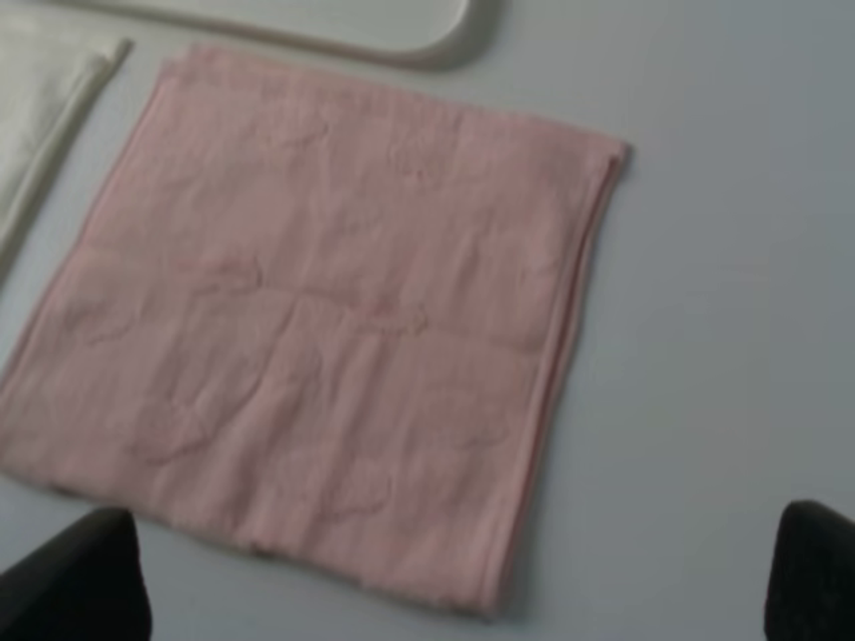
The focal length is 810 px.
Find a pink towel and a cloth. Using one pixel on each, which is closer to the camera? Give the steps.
Pink towel: pixel (298, 339), depth ≈ 38.0 cm
Cloth: pixel (55, 70), depth ≈ 44.4 cm
Depths: 38.0 < 44.4
Answer: pink towel
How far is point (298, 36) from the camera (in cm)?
44.7
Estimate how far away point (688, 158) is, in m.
0.41
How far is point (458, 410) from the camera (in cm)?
36.4
